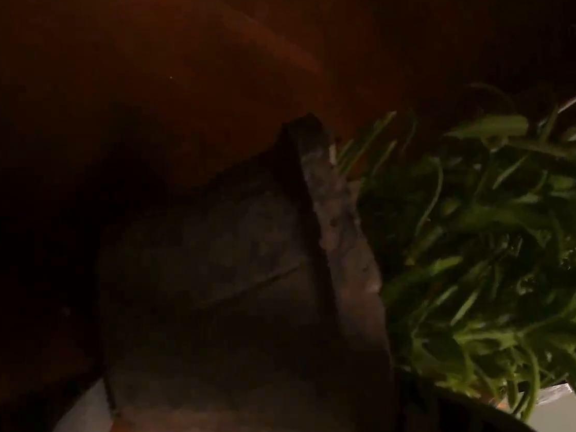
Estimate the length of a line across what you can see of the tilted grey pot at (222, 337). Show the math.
Physical size: about 6.2 cm
Edge pixels: (99, 344), (381, 301)
Apparent size = sqrt((381 - 99)^2 + (344 - 301)^2) = 285 px
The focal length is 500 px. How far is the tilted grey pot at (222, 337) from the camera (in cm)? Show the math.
Depth = focal length * physical size / apparent size = 500 * 6.2 / 285 = 10.9 cm
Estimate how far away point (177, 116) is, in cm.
21.7
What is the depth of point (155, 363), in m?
0.108
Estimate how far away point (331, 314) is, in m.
0.098
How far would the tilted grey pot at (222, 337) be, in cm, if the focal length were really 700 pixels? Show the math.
Depth = focal length * physical size / apparent size = 700 * 6.2 / 285 = 15.2 cm
